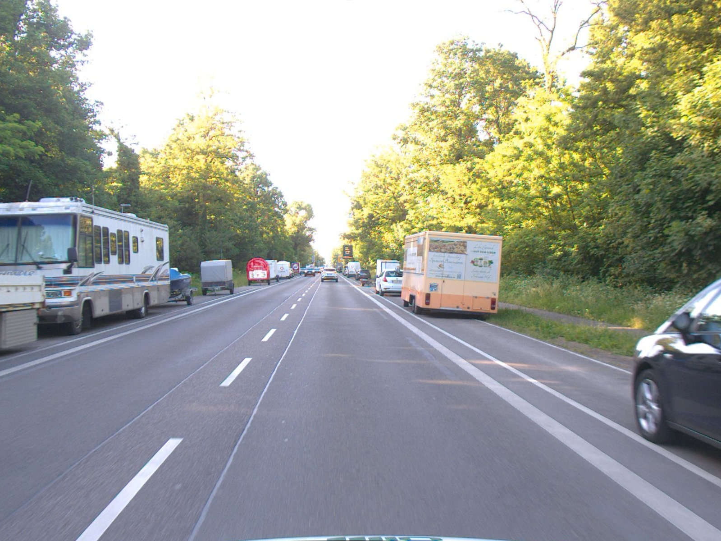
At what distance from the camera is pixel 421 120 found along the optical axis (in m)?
65.1

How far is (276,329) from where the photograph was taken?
701 inches

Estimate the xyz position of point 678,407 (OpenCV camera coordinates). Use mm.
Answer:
(2730, 1118, 6299)

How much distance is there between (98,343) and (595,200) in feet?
70.3

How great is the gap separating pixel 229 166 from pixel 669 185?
6247 cm

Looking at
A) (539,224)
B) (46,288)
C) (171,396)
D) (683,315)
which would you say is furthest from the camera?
(539,224)

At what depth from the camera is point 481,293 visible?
23.9 metres

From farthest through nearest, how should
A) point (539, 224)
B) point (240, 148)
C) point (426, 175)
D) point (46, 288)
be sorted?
point (240, 148) → point (426, 175) → point (539, 224) → point (46, 288)

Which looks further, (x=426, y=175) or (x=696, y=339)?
(x=426, y=175)

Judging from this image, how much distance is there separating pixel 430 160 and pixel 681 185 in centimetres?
4385

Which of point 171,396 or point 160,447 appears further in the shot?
point 171,396

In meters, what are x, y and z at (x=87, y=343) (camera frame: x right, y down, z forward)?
(-5.72, 1.47, 15.15)

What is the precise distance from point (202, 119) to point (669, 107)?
57553mm

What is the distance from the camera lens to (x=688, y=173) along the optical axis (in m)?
18.5

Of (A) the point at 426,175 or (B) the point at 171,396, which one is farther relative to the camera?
(A) the point at 426,175

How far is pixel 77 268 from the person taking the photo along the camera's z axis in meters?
17.1

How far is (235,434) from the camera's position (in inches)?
262

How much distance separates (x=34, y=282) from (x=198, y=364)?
4821 mm

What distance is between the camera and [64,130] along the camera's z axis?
3836cm

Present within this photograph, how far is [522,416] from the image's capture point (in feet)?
25.5

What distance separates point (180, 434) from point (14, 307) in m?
8.25

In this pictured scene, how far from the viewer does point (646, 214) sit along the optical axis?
2259 cm

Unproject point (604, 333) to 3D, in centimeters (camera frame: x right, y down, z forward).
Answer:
(551, 136, 1655)
